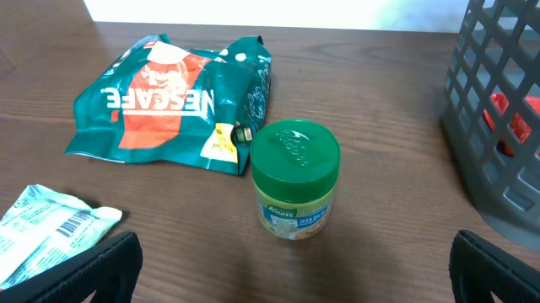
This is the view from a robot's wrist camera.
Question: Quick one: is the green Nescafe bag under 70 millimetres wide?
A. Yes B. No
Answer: B. No

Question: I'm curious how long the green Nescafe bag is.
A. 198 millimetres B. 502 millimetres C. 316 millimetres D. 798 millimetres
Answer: A. 198 millimetres

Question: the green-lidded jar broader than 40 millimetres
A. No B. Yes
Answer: B. Yes

